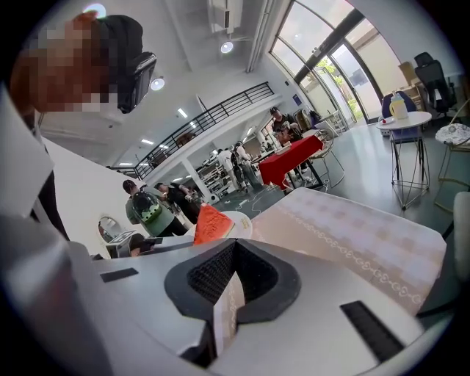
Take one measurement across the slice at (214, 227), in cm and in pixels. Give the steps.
True size ≈ 5.5 cm
Opposite edges: (196, 223), (229, 231)
Size in pixels = √((229 − 196)² + (231 − 223)²) = 34 px
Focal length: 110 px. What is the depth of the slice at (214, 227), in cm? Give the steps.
Distance from the camera = focal length × true size ÷ size in pixels = 110 × 5.5 ÷ 34 = 17.8 cm
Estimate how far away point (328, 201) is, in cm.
34.2
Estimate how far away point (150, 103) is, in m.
3.854
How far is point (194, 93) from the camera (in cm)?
429.1
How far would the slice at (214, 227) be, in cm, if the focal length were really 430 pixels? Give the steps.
Distance from the camera = focal length × true size ÷ size in pixels = 430 × 5.5 ÷ 34 = 69.6 cm
